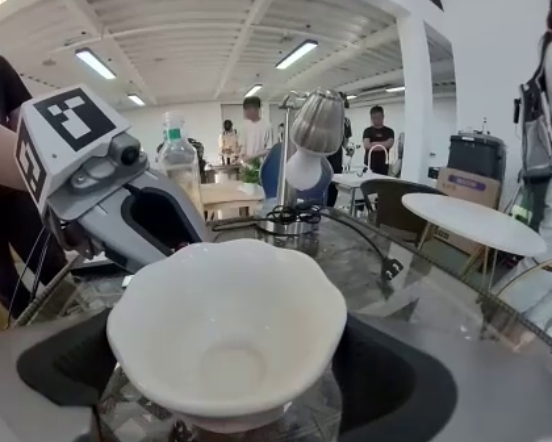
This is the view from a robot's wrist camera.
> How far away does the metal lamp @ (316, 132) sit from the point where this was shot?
About 19.8 cm
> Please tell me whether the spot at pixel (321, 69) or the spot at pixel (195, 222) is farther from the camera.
The spot at pixel (321, 69)
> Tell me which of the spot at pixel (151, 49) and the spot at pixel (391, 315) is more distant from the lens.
The spot at pixel (151, 49)
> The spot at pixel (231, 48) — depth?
About 266.6 cm
